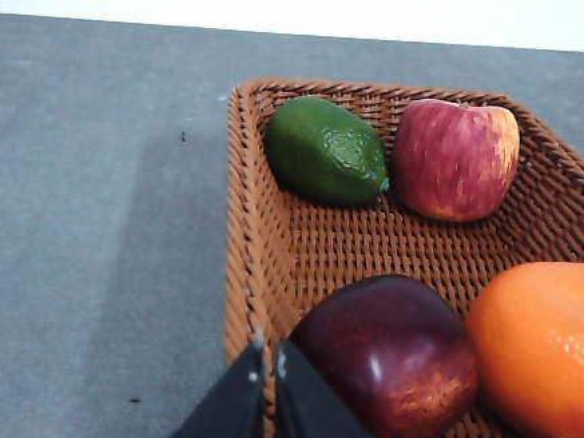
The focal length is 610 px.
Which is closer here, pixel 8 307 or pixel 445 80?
pixel 8 307

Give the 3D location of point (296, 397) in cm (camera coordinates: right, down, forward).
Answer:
(0.1, 2.9, 10.0)

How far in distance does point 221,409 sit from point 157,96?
46.1 centimetres

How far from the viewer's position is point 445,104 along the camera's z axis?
0.34 metres

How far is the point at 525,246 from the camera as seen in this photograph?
1.137 ft

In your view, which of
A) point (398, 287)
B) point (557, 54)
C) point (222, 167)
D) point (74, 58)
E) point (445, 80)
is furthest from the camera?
point (557, 54)

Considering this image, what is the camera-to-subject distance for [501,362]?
0.727ft

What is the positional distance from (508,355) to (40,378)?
190 mm

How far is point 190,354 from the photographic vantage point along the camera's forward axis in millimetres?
280

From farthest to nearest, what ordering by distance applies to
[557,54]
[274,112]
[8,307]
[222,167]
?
[557,54], [222,167], [274,112], [8,307]

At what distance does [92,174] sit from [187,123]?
0.10 metres

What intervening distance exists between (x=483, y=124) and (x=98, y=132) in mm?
278

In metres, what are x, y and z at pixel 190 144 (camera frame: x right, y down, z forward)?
(-0.076, -0.056, 0.452)

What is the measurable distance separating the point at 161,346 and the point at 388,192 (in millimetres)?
183

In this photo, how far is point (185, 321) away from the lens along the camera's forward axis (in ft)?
0.98

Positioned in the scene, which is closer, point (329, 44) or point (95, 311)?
point (95, 311)

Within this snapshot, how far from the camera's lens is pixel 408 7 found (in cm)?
71.0

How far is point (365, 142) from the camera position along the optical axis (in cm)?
35.1

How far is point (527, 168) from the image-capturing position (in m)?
0.37

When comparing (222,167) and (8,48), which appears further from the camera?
(8,48)

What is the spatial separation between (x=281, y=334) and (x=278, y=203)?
0.12 metres

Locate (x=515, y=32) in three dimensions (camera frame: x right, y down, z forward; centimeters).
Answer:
(26.7, -22.4, 73.7)

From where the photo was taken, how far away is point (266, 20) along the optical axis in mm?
705
